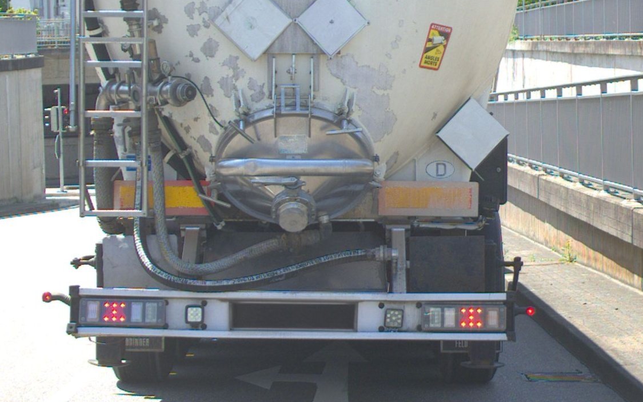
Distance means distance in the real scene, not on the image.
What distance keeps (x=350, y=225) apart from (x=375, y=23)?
130 centimetres

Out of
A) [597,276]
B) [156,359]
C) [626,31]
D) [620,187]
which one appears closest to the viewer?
[156,359]

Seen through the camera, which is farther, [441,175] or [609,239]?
[609,239]

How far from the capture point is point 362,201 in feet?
34.4

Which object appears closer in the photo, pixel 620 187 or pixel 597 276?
pixel 597 276

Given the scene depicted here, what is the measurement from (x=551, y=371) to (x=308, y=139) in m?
4.40

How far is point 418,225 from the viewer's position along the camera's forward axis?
10.8 meters

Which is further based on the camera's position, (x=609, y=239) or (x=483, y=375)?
(x=609, y=239)

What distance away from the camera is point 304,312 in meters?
10.2

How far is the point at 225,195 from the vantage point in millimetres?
10623

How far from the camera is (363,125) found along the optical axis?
10111 millimetres

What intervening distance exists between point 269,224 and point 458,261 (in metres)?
1.09

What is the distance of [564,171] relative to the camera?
96.0 ft

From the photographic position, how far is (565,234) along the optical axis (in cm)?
2807

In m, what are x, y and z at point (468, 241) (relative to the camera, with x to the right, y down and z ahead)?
(0.81, 0.22, 10.72)

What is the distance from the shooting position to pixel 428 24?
1029 centimetres

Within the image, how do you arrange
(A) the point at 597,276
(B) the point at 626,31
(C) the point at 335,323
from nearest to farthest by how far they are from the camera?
(C) the point at 335,323 → (A) the point at 597,276 → (B) the point at 626,31

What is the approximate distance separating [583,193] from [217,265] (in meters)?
14.5

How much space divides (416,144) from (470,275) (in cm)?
77

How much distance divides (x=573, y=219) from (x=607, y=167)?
3.53m

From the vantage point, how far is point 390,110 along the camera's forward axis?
1025 cm

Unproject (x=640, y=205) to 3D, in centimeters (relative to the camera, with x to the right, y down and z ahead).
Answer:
(322, 4, 1966)

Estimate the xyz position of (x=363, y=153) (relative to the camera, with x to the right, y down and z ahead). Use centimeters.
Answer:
(22, -24, 1014)
